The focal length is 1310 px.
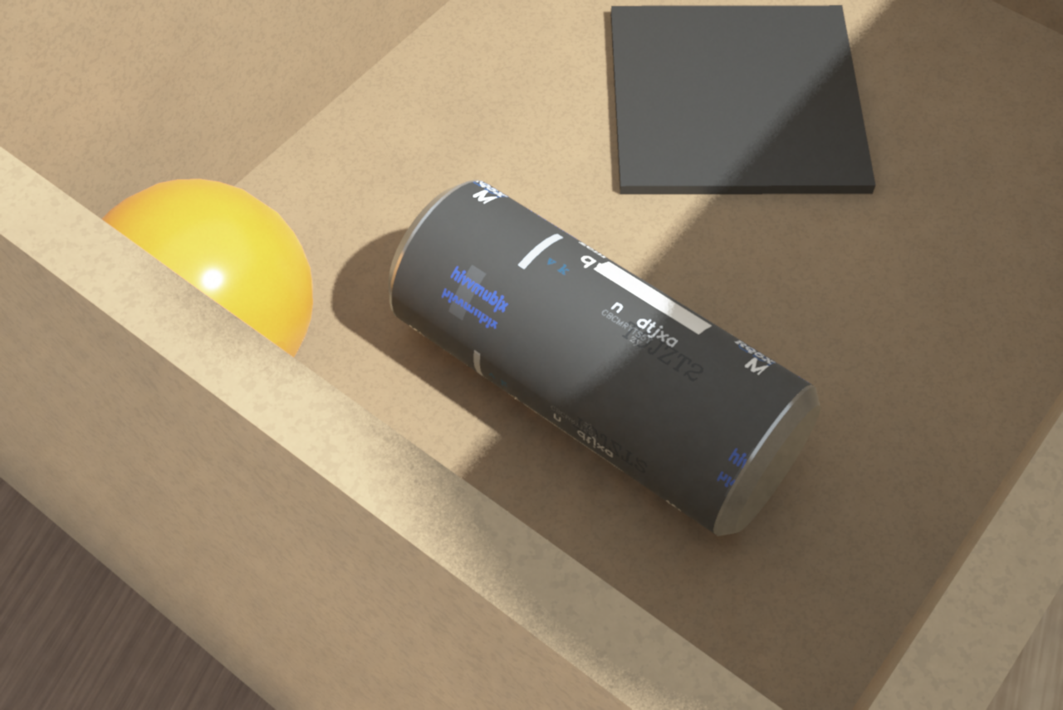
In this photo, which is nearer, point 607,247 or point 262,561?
point 262,561

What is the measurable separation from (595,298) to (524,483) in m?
0.067

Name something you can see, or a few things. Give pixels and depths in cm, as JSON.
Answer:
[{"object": "can", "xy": [602, 354], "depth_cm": 38.3}]

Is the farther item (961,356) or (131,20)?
(961,356)

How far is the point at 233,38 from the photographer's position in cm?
43.6

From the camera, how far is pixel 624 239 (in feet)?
1.535

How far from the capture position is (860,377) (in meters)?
0.438

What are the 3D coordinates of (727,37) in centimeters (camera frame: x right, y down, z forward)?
(7.7, -12.4, 51.4)

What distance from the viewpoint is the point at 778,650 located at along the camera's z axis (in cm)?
38.8

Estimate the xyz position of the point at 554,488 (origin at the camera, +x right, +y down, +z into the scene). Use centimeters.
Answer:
(0.7, 4.2, 41.6)

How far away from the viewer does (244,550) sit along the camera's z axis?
0.246 metres

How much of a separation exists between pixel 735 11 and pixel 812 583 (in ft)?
0.788

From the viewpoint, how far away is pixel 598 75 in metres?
0.510

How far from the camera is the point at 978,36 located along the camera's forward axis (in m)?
0.522

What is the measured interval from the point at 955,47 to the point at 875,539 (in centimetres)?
21.9

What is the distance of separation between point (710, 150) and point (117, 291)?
325mm

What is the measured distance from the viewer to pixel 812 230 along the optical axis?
470 millimetres

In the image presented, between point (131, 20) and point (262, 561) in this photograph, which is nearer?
point (262, 561)
